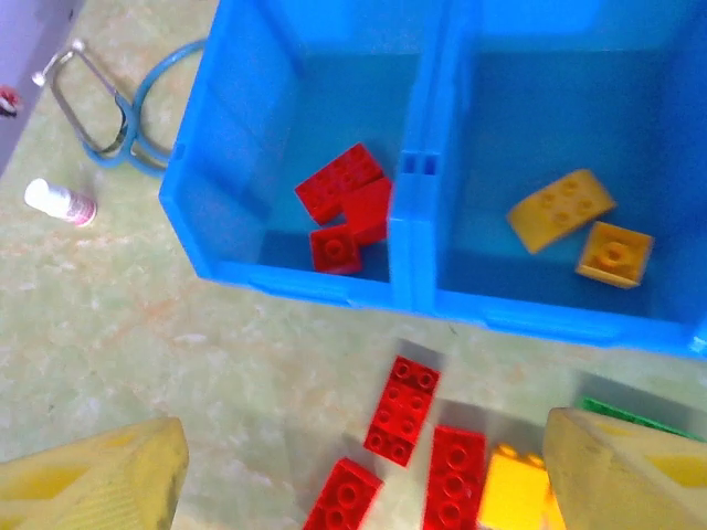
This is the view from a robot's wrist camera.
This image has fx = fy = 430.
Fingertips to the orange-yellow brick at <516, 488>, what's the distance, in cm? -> 19.2
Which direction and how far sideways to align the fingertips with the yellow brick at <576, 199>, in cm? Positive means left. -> -14.2
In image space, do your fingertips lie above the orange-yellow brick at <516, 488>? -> yes
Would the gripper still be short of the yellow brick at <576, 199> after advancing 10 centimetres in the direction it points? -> yes
